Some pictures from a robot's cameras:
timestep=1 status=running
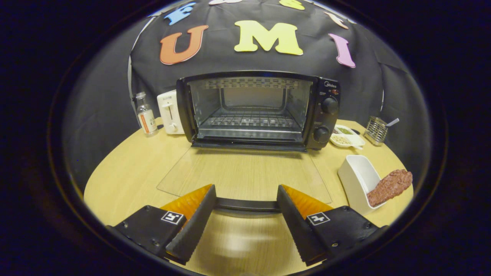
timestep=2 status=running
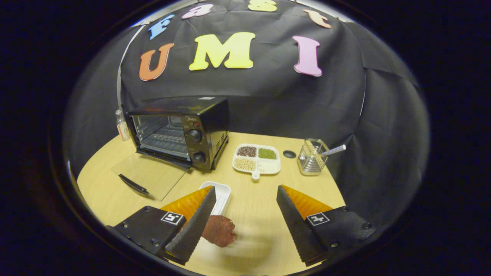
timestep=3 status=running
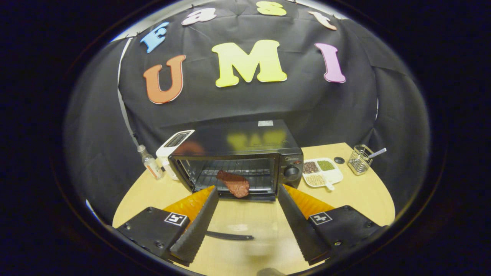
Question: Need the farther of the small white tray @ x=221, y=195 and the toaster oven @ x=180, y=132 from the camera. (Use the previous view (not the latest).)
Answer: That would be the toaster oven.

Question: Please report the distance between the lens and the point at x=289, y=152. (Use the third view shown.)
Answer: It's 242 mm away.

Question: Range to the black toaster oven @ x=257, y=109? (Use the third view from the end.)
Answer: The black toaster oven @ x=257, y=109 sits about 452 mm away.

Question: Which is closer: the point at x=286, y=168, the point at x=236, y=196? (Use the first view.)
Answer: Looks like the point at x=236, y=196.

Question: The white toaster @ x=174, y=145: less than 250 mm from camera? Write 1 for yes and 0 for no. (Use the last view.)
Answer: 0

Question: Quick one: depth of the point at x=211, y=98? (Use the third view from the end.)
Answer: 354 mm, roughly.

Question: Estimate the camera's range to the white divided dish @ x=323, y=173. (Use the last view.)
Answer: It's about 377 mm away.

